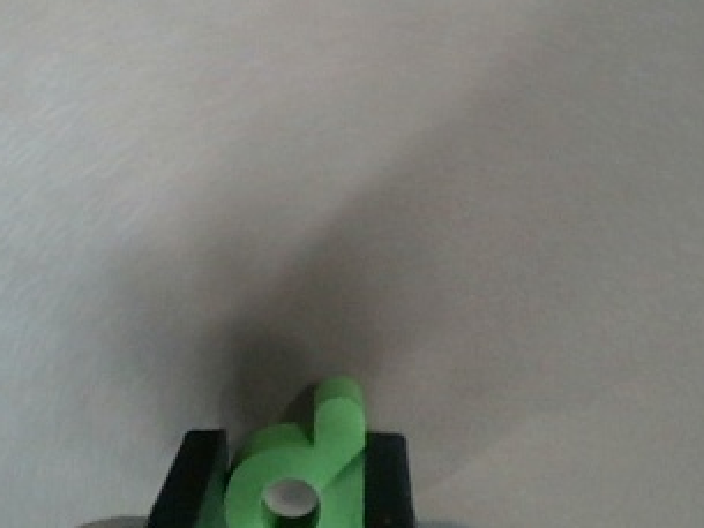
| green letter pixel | (298, 476) |
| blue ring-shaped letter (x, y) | not found |
